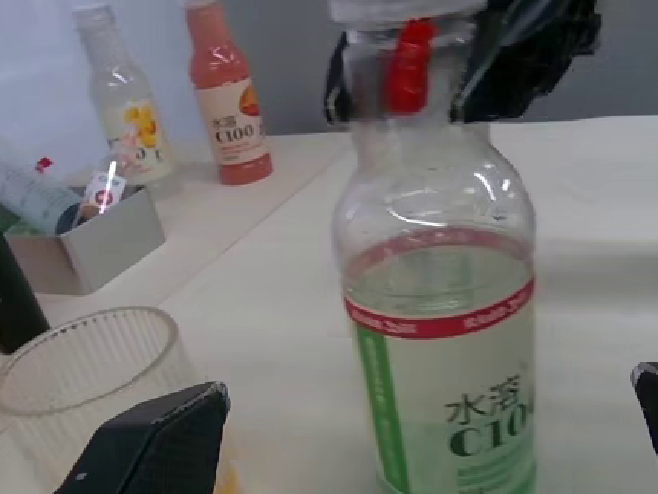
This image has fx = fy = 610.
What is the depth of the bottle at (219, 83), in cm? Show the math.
Physical size ≈ 5.7 cm
Edges: (196, 90), (249, 75)
Size in the image = sqrt((249 - 196)^2 + (90 - 75)^2) = 55 px
Distance from the camera = focal length * physical size / size in the image = 610 * 5.7 / 55 = 63.2 cm
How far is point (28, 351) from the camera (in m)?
0.232
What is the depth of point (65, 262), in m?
0.474
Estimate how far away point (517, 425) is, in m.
0.210
